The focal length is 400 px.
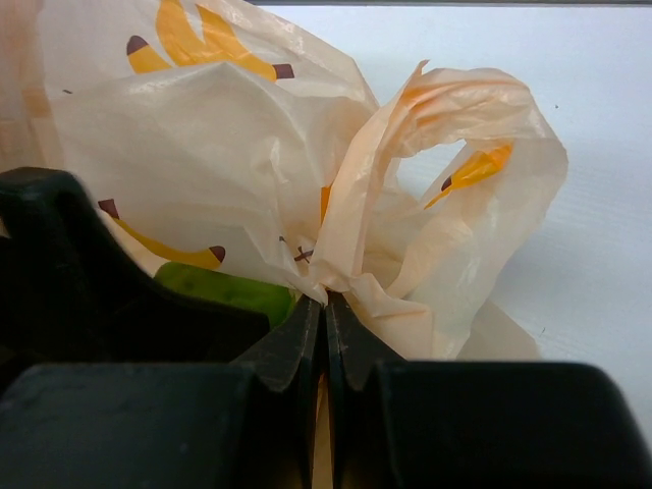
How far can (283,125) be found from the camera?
16.1 centimetres

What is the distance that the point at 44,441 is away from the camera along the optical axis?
0.097 feet

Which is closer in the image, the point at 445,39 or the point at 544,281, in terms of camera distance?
the point at 544,281

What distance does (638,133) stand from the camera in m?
0.200

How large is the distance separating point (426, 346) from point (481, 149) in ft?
0.247

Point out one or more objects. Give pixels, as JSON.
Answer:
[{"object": "lime-green fake fruit", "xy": [229, 290]}, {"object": "bag", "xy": [408, 183]}]

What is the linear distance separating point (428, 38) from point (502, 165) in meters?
0.168

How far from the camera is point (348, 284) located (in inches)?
4.99

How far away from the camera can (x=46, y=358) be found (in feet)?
0.333

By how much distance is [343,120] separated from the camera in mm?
164

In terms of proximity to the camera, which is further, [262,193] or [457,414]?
[262,193]

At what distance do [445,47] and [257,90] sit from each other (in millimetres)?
163

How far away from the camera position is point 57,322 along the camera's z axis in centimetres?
9.4

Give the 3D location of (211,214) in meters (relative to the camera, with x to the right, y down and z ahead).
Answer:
(-0.043, -0.011, 0.157)

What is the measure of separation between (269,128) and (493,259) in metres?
0.102

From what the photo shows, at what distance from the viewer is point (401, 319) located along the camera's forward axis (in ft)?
0.452

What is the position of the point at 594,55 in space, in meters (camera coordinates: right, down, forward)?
(0.153, -0.106, 0.224)

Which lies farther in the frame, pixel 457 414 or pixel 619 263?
pixel 619 263
